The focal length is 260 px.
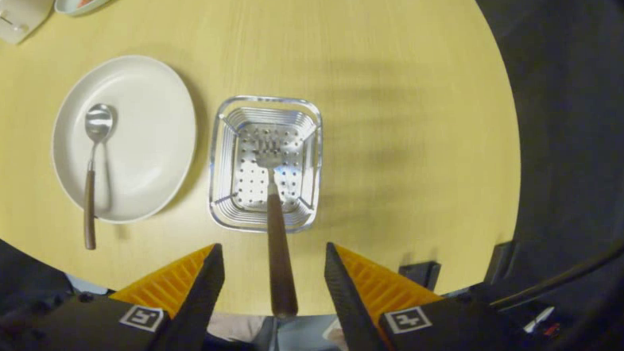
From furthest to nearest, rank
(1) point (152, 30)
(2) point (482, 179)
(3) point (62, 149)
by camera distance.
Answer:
1. (2) point (482, 179)
2. (1) point (152, 30)
3. (3) point (62, 149)

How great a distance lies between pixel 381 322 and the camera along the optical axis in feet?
0.248

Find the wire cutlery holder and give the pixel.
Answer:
(224, 163)

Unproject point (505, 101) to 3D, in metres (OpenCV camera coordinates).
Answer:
(0.332, -0.131, 0.333)

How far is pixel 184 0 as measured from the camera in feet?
0.831

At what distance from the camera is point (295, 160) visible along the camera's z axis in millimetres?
268

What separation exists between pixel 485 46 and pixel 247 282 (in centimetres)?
55.6

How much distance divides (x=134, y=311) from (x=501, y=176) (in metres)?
0.450

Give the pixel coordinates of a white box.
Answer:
(17, 2)

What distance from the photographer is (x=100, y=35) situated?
23.3 centimetres

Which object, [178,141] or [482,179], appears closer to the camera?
[178,141]

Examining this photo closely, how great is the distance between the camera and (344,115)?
0.288 metres

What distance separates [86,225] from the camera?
19.9 centimetres

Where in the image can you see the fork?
(277, 239)

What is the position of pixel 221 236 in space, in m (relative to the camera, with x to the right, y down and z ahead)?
(-0.098, 0.079, 0.269)

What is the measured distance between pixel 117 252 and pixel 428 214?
399 millimetres

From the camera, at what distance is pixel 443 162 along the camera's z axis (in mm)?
309

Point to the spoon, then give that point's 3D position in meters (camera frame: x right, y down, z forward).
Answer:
[92, 175], at (-0.246, 0.007, 0.218)

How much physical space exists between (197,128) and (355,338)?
0.876ft

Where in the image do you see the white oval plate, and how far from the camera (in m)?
(153, 128), 0.249 m

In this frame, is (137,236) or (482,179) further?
(482,179)

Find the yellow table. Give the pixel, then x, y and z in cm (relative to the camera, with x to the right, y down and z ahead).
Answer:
(391, 96), at (10.0, -10.9, 29.7)

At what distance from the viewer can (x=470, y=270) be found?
1.061 feet
